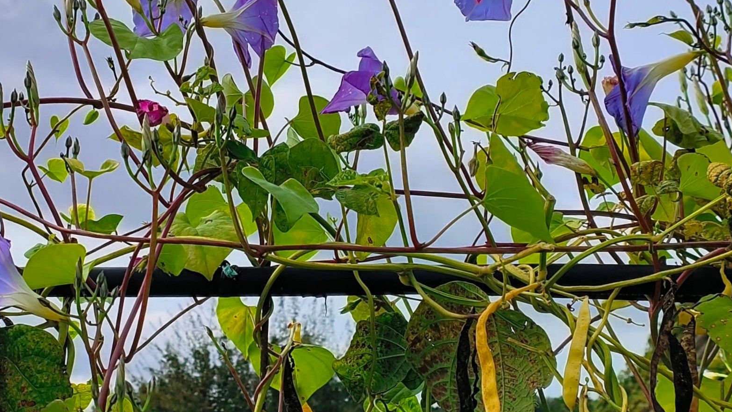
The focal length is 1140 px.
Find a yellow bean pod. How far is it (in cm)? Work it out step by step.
Position in the image: (575, 356)
Edge pixels: (569, 411), (586, 298)
Apparent size = √((586 − 569)² + (411 − 298)²) = 114 px
Actual size ≈ 8.1 cm
Distance = focal length × actual size / apparent size = 1140 × 8.1 / 114 = 81.0 cm
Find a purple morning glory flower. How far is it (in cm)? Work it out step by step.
Position in the image: (639, 88)
Edge pixels: (608, 113), (697, 51)
Apparent size = √((697 − 608)² + (113 − 51)²) = 108 px
Actual size ≈ 10.0 cm
Distance = focal length × actual size / apparent size = 1140 × 10.0 / 108 = 105.6 cm
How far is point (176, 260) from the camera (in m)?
0.934
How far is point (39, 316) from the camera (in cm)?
89.6
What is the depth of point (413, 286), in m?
0.909
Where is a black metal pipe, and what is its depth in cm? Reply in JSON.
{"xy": [393, 281], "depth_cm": 92.2}
